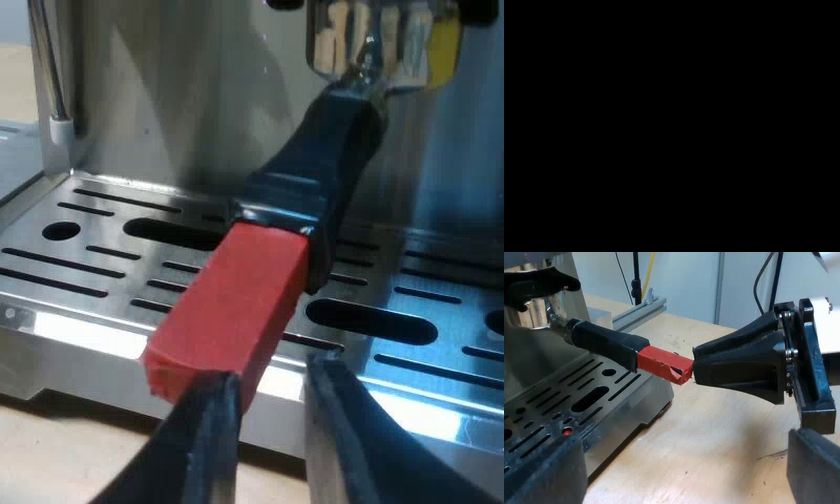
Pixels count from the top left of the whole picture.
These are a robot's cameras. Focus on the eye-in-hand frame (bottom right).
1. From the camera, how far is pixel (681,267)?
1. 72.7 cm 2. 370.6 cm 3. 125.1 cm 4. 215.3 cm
3
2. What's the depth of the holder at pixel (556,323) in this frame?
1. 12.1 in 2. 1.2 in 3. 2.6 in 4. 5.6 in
1
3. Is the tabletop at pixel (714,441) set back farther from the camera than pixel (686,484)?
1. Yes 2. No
1
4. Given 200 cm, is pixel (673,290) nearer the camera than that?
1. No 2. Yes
2
